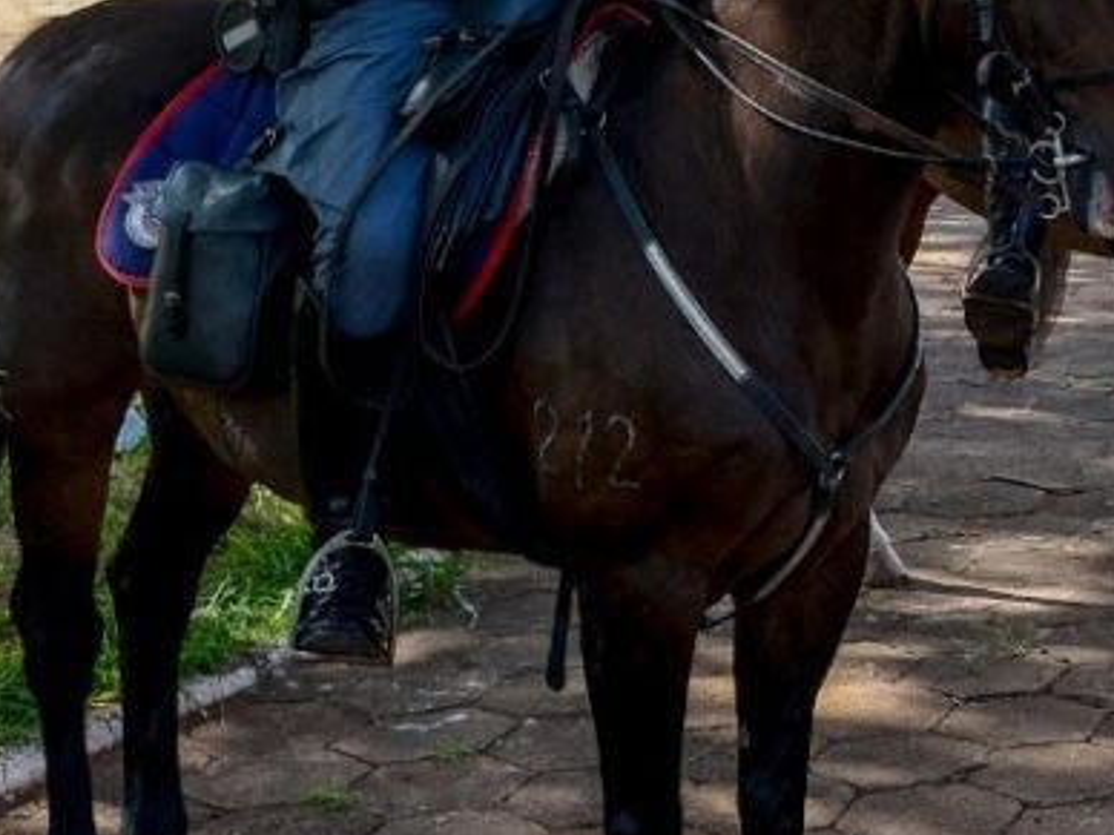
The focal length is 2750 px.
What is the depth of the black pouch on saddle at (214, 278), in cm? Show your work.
Edge pixels: (220, 166), (220, 392)
Real span ≈ 36.0 cm
Apparent span = 392 - 166 = 226 px
Depth = focal length × real span / apparent span = 2750 × 36.0 / 226 = 438.1 cm
